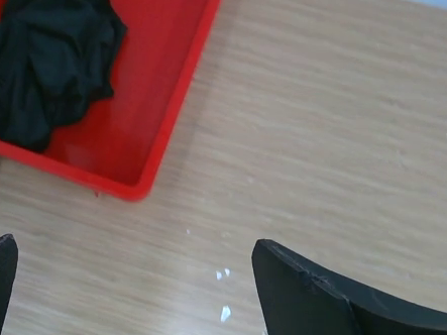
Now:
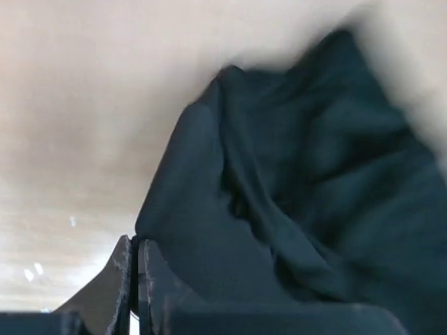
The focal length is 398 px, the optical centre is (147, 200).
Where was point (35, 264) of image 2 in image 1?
[225, 269]
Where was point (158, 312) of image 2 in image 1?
on the gripper
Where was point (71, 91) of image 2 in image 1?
[269, 146]
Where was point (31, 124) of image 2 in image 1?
[237, 164]
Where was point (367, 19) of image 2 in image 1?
out of view
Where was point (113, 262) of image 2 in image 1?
on the gripper
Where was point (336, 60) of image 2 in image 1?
out of view
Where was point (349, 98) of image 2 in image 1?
out of view
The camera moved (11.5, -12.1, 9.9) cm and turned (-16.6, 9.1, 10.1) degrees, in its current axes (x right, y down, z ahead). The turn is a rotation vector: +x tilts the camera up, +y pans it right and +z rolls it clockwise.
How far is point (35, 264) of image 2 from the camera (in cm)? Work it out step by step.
Same point in image 1: (225, 269)
Lens distortion: small
Corrected for the turn = (225, 269) rotated by (16.6, -9.1, -10.1) degrees = (161, 144)
Parallax in x = 161 - 35 = 126 px
Pixels from centre = 161 - 147 = 14 px
Depth = (focal length * move right - pixels from centre * move ahead) / parallax = (398 * 11.5 - 14 * 9.9) / 126 = (4577 - 138.6) / 126 = 4438.4 / 126 = 35.2 cm
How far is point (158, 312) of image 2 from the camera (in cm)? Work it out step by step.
Same point in image 1: it moves with the camera, so can't triangulate
Estimated depth: about 7.9 cm
